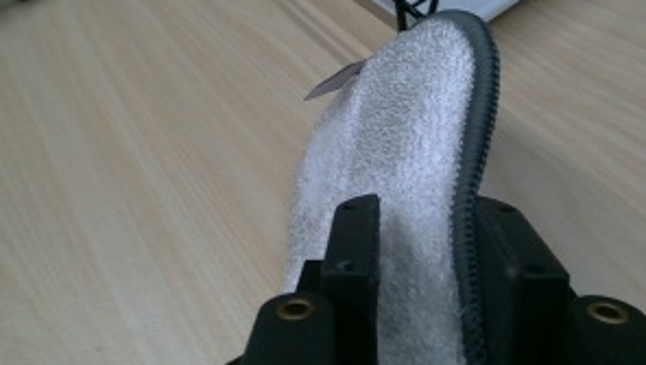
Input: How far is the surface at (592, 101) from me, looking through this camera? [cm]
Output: 18.7cm
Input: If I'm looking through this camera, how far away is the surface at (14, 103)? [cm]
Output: 27.1cm
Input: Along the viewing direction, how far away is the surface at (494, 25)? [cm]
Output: 22.4cm
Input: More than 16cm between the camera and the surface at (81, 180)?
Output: Yes
